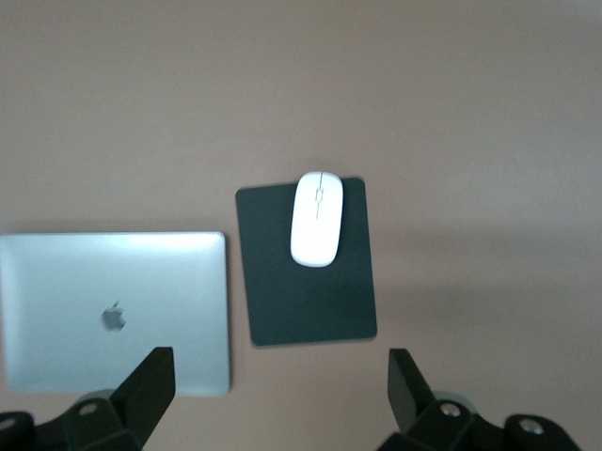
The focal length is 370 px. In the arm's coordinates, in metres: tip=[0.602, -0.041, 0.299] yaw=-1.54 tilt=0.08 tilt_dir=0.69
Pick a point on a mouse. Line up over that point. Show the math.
Mouse: pixel (317, 218)
Going straight down, the gripper lands at: (307, 271)
Offset right in the image ~ 0.014 m
Offset up in the image ~ 0.068 m
Image right, in the arm's axes = (cos(yaw), sin(yaw)) = (cos(-1.54), sin(-1.54)) = (0.031, -1.000)
Image up, in the arm's axes = (-sin(yaw), cos(yaw)) = (1.000, 0.031)
Move = offset right * image right + offset up * image up = 0.014 * (0.031, -1.000) + 0.068 * (1.000, 0.031) = (0.068, -0.012) m
New position = tip + move = (0.602, -0.041) + (0.068, -0.012) = (0.670, -0.053) m
Length of the move = sqrt(0.068**2 + (-0.012)**2) = 0.069 m
Lined up before moving (within 0.02 m)? 0.069 >= 0.02, so no
